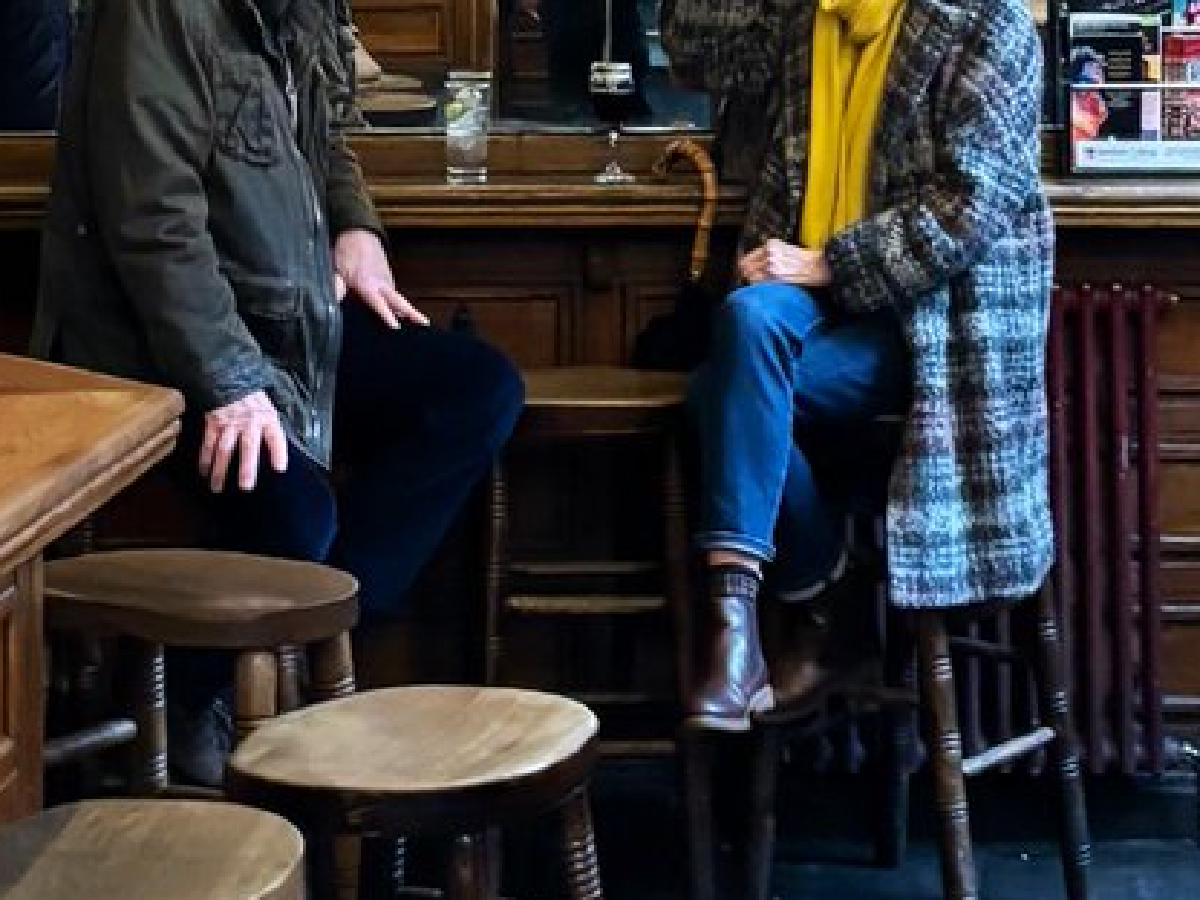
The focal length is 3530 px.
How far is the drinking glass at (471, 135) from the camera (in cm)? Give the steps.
Edge pixels: (467, 71), (467, 185)
Real span ~ 19.2 cm
Span in pixels = 185 - 71 = 114 px
Distance = focal length * real span / span in pixels = 3530 * 19.2 / 114 = 594.5 cm
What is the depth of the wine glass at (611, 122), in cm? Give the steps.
Edge pixels: (609, 57), (624, 184)
Real span ~ 21.8 cm
Span in pixels = sqrt((624 - 609)**2 + (184 - 57)**2) = 128 px
Distance = focal length * real span / span in pixels = 3530 * 21.8 / 128 = 601.2 cm
